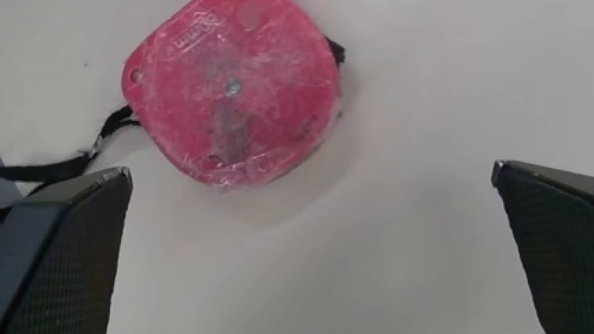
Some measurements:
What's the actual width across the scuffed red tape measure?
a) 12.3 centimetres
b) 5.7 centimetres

b)

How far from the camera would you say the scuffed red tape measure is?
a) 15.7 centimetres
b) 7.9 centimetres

a)

